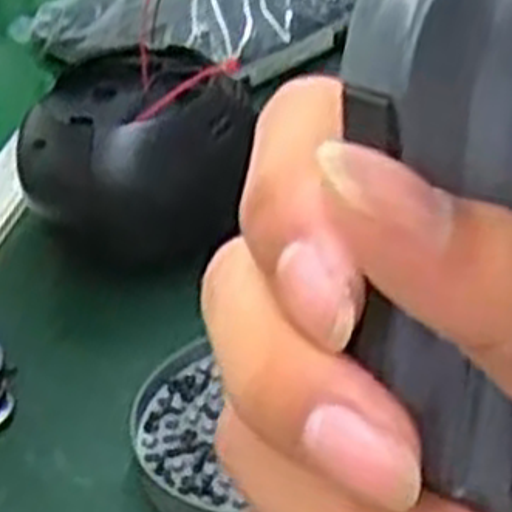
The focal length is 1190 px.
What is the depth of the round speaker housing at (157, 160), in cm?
67.5
